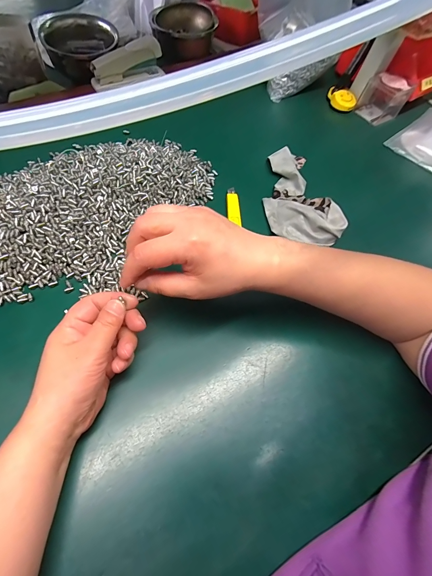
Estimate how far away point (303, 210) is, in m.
0.376
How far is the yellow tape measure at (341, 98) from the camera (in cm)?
52.4
